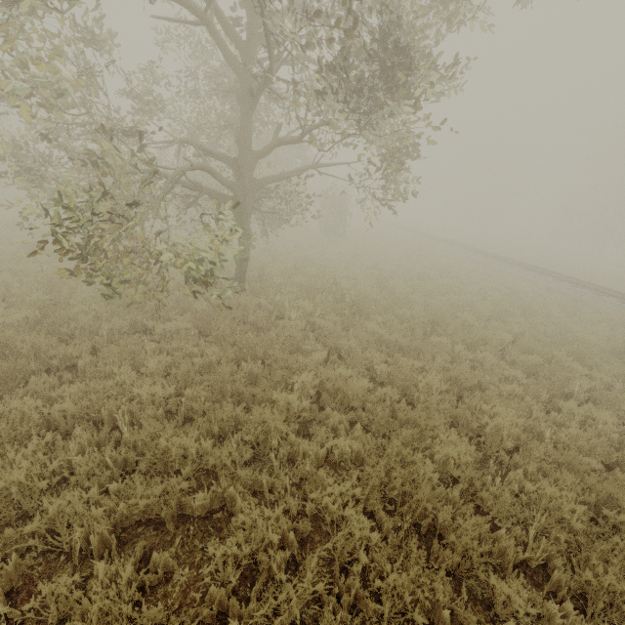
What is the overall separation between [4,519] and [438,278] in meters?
17.2

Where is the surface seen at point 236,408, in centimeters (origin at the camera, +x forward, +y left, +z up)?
(479, 116, -147)

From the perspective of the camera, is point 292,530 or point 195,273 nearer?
point 292,530

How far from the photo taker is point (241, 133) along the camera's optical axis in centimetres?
848

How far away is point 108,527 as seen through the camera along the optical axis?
10.2 feet

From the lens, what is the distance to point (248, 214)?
29.8 ft

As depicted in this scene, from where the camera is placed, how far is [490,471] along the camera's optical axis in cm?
451

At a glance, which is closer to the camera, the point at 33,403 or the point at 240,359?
the point at 33,403

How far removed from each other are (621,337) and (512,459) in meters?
10.2

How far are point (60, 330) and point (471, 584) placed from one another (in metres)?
7.95

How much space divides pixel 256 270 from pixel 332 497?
1039 centimetres

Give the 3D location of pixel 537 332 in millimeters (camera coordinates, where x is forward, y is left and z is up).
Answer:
(10102, -7276, -647)

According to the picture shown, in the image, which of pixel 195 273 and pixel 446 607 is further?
pixel 195 273

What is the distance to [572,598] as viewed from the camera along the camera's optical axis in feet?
11.2

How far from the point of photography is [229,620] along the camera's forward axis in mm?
2746

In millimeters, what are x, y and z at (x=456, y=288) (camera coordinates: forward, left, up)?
(14336, -6608, 1098)

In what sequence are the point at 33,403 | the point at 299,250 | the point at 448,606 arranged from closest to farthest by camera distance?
1. the point at 448,606
2. the point at 33,403
3. the point at 299,250

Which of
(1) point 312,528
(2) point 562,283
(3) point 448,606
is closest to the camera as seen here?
(3) point 448,606

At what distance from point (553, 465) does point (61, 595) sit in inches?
244

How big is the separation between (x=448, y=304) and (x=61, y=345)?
12033 millimetres

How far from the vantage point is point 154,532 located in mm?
3416

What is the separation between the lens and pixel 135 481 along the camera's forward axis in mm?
3658

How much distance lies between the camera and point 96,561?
3.02m
